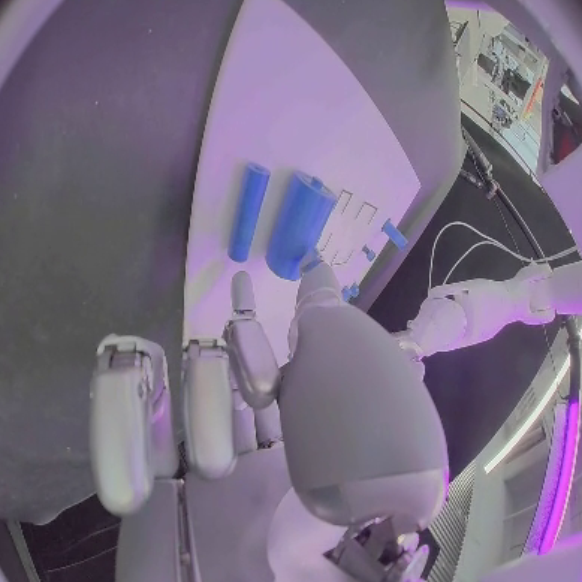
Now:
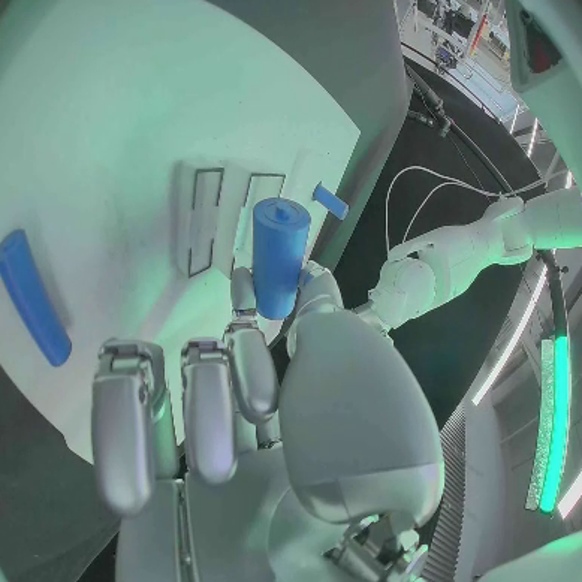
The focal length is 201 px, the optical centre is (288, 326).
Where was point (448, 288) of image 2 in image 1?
[476, 331]
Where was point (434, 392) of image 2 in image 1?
[449, 443]
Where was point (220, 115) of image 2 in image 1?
[355, 160]
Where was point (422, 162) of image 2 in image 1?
[468, 220]
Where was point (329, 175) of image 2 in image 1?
[394, 215]
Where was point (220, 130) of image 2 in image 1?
[352, 169]
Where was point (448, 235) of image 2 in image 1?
[482, 286]
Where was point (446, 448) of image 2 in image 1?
[450, 506]
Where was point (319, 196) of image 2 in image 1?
[387, 229]
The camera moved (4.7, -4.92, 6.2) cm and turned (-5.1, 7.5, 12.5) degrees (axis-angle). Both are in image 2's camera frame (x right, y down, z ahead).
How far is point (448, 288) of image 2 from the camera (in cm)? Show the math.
In image 1: (476, 331)
Lens distortion: too large to triangulate
Estimated depth ≈ 26.6 cm
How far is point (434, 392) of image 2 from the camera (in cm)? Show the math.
In image 1: (449, 443)
Lens distortion: too large to triangulate
Estimated depth ≈ 93.1 cm
